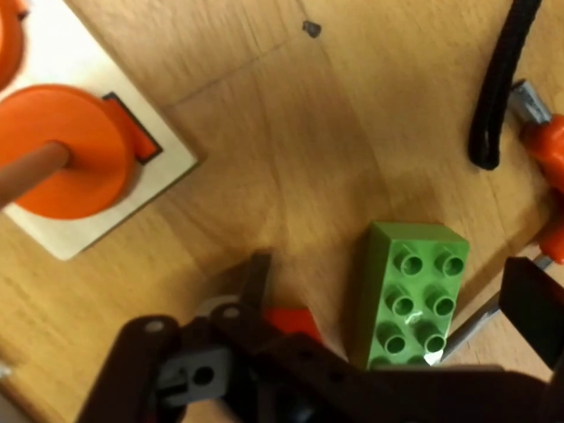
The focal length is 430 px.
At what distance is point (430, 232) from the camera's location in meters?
0.155

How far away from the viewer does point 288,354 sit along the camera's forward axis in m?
0.091

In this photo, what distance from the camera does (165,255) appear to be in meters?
0.155

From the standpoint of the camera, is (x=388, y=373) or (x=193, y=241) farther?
(x=193, y=241)

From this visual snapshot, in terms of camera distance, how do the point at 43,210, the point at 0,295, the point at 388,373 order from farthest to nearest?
the point at 0,295 > the point at 43,210 > the point at 388,373

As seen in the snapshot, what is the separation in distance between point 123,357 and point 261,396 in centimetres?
3.2

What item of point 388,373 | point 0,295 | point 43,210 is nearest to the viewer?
point 388,373

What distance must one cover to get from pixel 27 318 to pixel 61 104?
0.269 feet

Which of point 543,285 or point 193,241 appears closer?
point 543,285

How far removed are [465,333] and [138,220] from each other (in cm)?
14.2

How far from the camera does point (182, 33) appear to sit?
0.133 metres

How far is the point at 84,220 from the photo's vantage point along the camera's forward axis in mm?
134

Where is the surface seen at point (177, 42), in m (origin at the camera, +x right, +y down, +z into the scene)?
(-0.032, -0.052, 0.134)

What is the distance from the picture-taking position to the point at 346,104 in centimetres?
14.7

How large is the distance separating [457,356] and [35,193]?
0.580 feet

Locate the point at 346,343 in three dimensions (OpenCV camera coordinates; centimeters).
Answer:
(2.7, 5.5, 17.8)

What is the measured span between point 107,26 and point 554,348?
6.43 inches

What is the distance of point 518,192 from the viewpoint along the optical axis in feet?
0.551

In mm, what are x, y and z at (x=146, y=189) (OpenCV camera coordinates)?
(-41, -7, 135)

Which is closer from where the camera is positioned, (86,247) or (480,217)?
(86,247)

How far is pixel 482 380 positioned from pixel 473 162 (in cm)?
9.3

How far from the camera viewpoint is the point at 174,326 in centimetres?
11.0

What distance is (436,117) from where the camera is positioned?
15.3 cm
